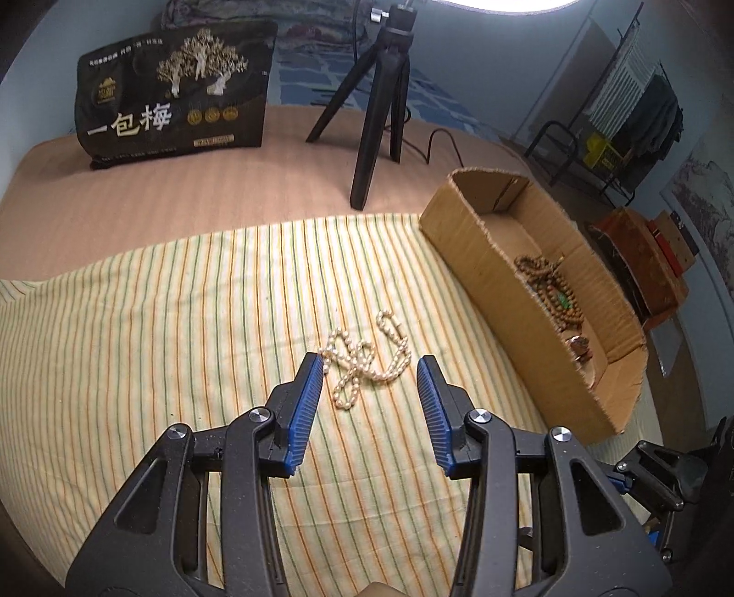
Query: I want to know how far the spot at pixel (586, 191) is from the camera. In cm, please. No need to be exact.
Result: Around 179 cm.
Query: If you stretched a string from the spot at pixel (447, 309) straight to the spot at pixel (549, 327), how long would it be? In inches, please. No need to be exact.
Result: Roughly 3 in.
